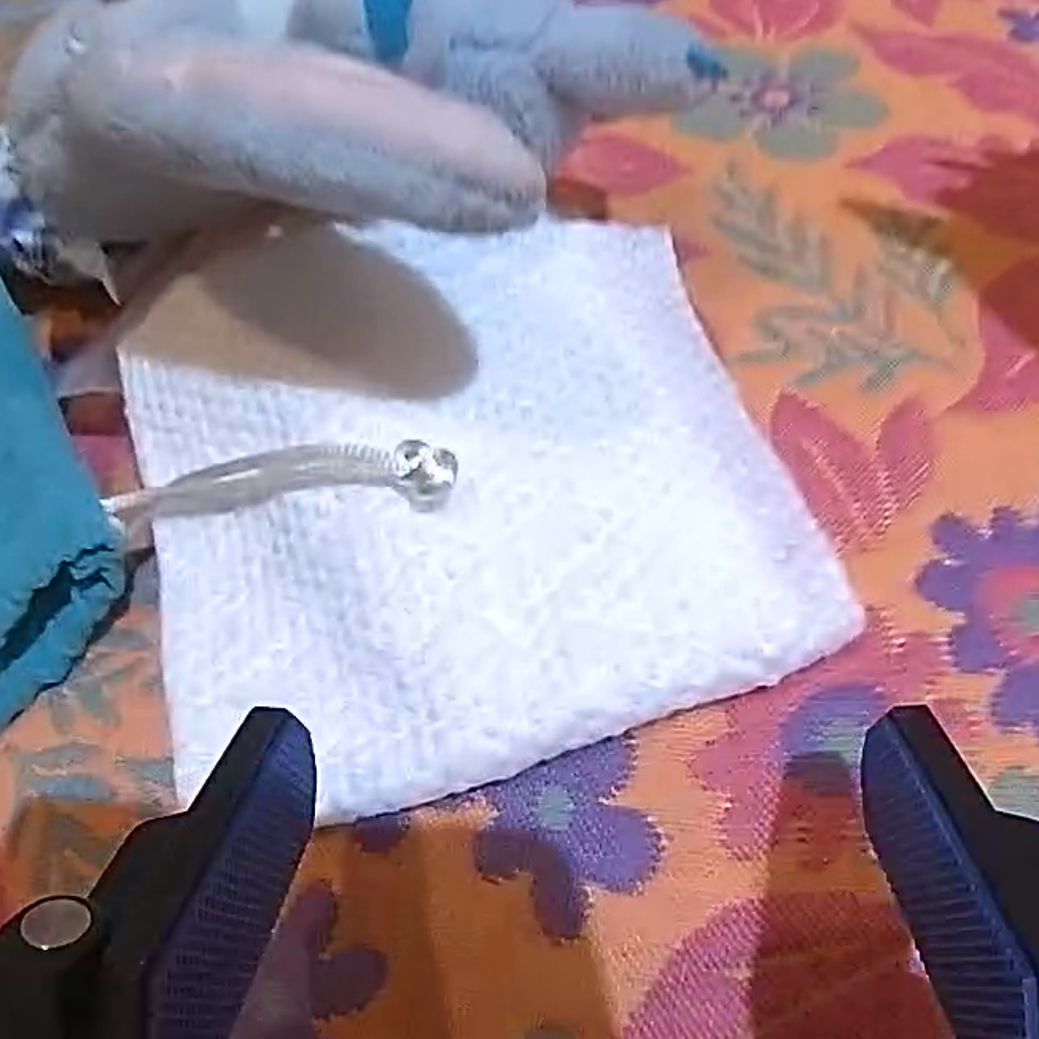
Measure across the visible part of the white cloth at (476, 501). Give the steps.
Physical span ≈ 10.4 cm
Endpoints: (155, 546), (781, 460)
Apparent span = √((781 − 155)² + (546 − 460)²) = 632 px
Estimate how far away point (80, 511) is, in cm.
14.9
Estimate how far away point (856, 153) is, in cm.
22.9
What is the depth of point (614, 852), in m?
0.13
